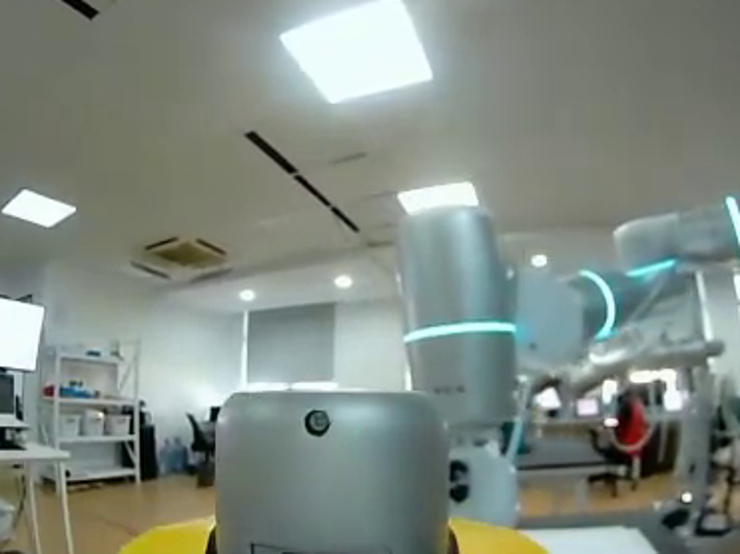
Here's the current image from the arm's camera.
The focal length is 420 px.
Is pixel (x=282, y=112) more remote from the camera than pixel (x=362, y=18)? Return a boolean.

True

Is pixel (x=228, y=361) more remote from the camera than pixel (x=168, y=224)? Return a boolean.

True

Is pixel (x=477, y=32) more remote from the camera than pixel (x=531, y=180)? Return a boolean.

False

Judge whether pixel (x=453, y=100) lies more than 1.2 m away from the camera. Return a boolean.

True

